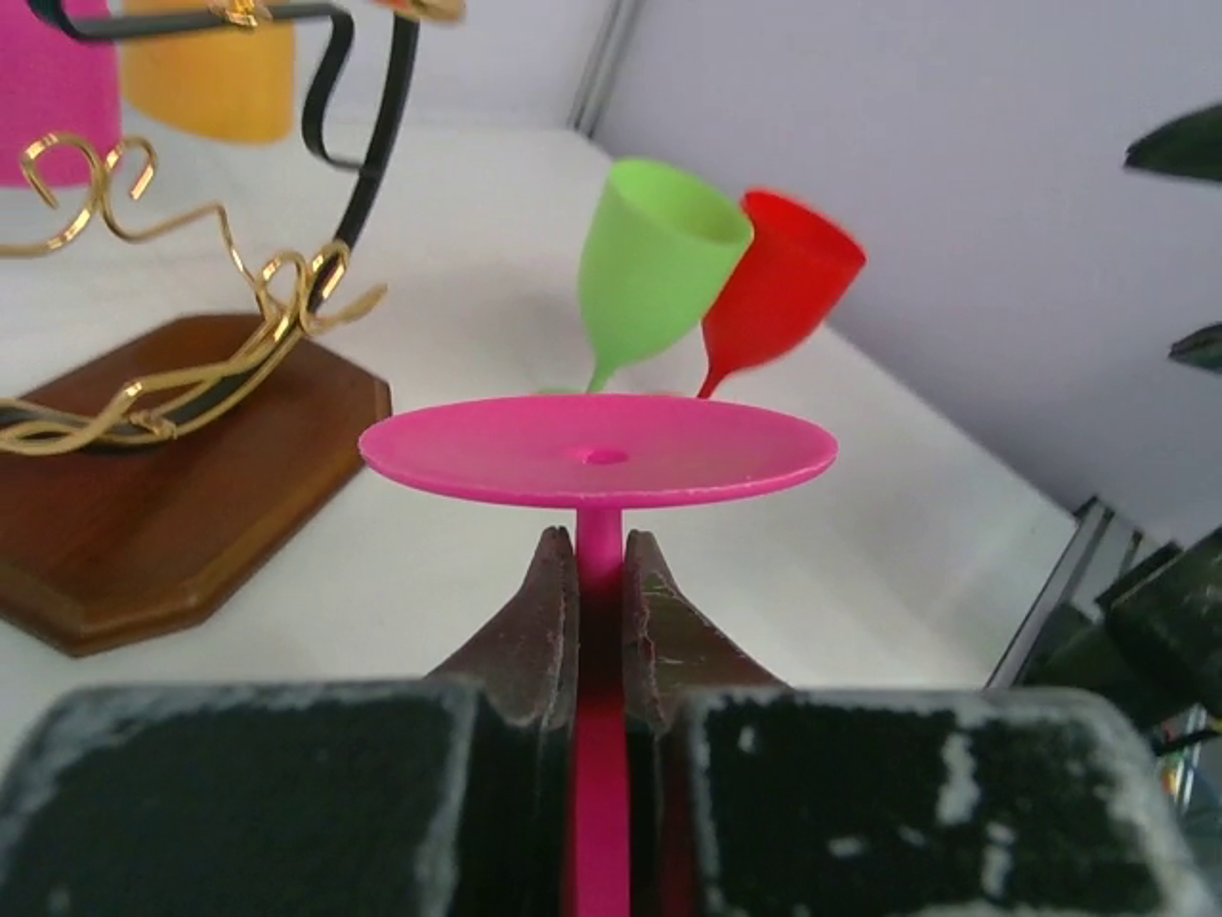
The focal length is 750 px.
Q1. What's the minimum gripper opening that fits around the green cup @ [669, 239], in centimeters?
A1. approx. 7.3 cm

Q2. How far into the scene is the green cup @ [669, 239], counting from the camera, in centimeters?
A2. approx. 36.0 cm

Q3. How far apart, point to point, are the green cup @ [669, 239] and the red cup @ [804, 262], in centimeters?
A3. approx. 9.1 cm

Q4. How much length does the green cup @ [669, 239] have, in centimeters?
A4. approx. 11.4 cm

